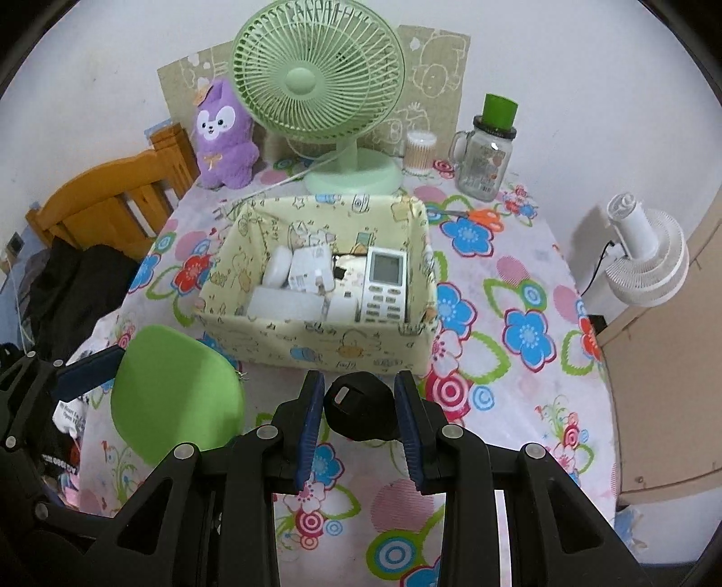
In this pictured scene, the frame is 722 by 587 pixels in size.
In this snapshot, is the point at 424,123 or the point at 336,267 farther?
the point at 424,123

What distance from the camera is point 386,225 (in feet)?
0.958

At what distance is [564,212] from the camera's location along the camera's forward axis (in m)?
0.565

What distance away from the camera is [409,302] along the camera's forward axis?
27.3 centimetres

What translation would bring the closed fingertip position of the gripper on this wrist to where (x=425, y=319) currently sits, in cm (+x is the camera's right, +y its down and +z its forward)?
(4.7, -2.9, 6.9)

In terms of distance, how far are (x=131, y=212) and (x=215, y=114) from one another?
0.480 m

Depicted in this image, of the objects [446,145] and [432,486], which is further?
[446,145]

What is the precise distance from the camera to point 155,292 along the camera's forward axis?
0.336 meters

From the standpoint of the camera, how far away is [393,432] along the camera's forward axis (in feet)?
0.383

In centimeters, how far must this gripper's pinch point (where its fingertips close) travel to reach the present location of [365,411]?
1.6

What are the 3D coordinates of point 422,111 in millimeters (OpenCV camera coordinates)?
(120, -372, 419)

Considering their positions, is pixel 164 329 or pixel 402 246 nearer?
pixel 164 329

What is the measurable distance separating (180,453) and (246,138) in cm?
50.9

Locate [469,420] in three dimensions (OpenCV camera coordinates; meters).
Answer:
(0.109, 0.110, 0.245)

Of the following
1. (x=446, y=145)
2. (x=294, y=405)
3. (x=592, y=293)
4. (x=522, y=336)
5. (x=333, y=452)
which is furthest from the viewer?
(x=592, y=293)

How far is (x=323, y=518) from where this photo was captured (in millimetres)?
199

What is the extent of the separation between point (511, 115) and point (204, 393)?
47.1cm

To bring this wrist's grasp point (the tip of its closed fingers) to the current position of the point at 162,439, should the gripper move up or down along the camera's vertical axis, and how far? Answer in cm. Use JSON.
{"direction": "down", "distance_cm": 2.5}

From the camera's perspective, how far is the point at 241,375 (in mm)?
273

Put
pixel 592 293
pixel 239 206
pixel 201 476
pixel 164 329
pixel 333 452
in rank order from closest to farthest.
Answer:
pixel 201 476 < pixel 164 329 < pixel 333 452 < pixel 239 206 < pixel 592 293

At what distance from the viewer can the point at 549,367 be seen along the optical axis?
10.54 inches

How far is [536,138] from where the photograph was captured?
1.375 ft

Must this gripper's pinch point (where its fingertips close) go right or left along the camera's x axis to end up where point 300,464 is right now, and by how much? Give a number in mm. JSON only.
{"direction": "left", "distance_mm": 18}

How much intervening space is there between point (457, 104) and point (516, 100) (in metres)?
0.127

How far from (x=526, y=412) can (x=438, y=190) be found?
37.3cm

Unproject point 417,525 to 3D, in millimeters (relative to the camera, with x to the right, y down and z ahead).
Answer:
(53, 197, 193)

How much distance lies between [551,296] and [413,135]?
1.144ft
